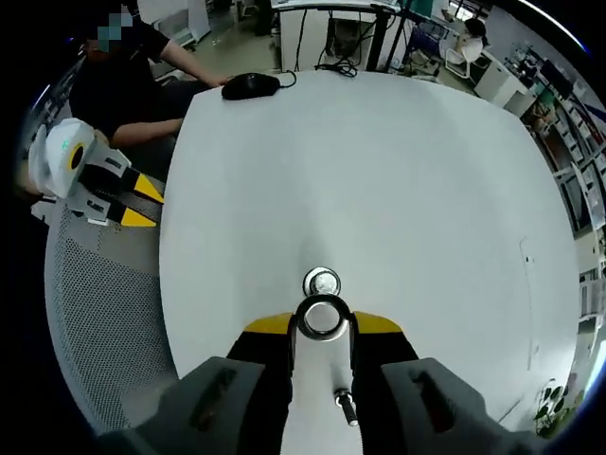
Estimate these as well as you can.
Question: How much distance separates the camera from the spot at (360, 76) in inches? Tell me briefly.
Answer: Somewhere near 13.4 inches.

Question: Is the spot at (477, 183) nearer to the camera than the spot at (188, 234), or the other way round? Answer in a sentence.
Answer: The spot at (188, 234) is closer to the camera.

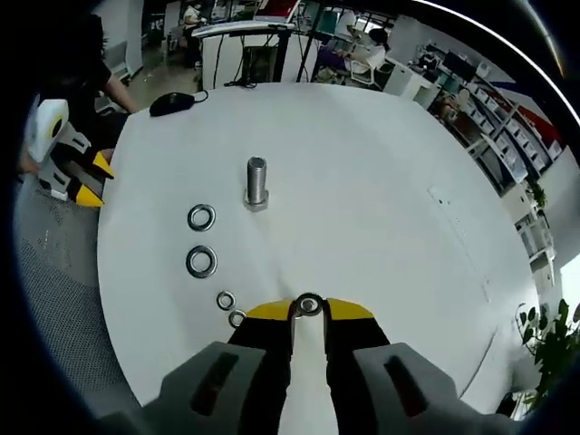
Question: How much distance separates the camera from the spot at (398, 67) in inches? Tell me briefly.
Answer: Somewhere near 88.6 inches.

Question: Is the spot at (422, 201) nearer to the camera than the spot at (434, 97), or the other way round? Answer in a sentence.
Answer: The spot at (422, 201) is closer to the camera.

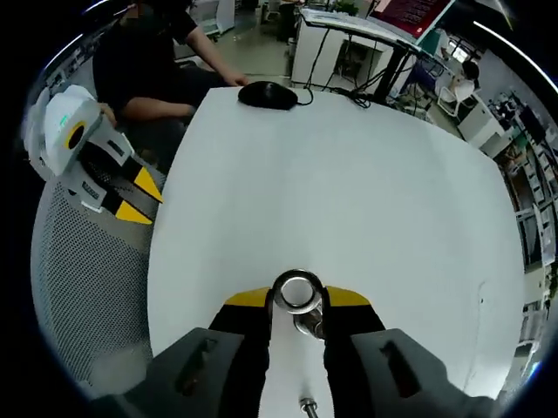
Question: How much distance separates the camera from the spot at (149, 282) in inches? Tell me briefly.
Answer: Somewhere near 6.6 inches.

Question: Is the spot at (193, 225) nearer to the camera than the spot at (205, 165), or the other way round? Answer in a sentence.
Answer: The spot at (193, 225) is closer to the camera.

